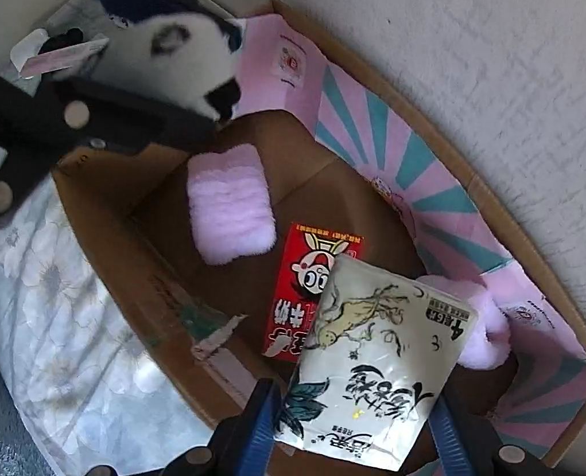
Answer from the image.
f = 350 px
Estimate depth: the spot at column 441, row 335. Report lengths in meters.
I'd estimate 0.088 m.
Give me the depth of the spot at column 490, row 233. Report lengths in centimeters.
I'd estimate 16.3 cm.
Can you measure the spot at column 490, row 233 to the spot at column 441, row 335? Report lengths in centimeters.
Roughly 10.1 cm in a straight line.
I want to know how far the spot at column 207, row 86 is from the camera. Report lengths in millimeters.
Approximately 137 mm.
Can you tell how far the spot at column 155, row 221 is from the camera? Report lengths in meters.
0.250 m, roughly.
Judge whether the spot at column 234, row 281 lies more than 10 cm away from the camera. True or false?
true
